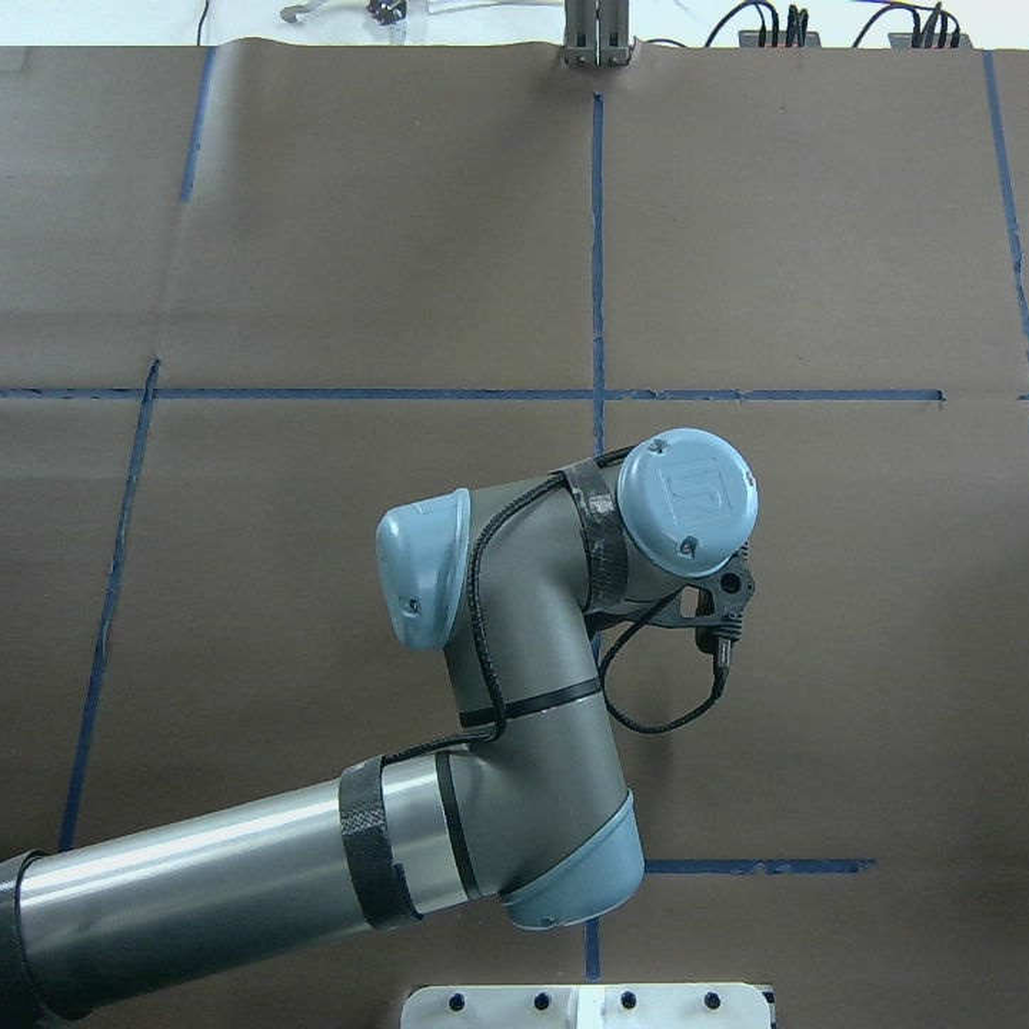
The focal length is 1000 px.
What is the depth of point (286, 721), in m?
0.793
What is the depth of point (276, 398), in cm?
89.4
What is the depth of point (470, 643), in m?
0.496
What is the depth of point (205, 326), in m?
0.925
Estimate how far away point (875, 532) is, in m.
0.854
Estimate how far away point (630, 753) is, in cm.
78.5
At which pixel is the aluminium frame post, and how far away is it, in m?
(595, 32), 0.991 m
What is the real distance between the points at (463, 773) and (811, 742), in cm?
38.2
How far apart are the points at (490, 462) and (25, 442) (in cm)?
41.0
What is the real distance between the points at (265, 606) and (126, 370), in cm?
26.6
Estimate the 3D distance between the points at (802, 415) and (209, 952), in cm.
62.9
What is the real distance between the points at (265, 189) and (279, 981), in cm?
70.9
